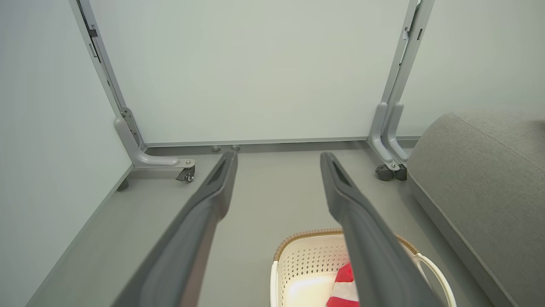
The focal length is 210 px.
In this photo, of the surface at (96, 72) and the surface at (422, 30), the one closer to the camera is the surface at (96, 72).
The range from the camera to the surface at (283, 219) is 645 millimetres.
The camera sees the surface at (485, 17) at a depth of 647 millimetres.
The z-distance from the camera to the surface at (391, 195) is 725 millimetres.
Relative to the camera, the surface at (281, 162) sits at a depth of 867 millimetres.
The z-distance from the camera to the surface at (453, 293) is 470 millimetres.
